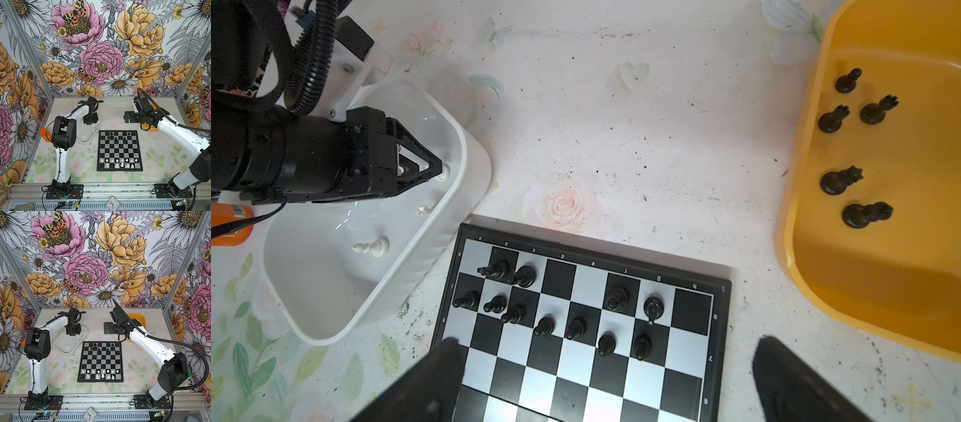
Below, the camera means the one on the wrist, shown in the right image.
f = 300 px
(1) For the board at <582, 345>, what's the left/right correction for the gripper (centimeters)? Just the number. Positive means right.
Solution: -2.2
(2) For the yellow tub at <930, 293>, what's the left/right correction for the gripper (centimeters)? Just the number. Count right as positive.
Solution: 26.4
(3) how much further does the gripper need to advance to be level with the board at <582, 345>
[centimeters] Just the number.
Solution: 12.4
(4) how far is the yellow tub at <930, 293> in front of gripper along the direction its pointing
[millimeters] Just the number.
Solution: 114
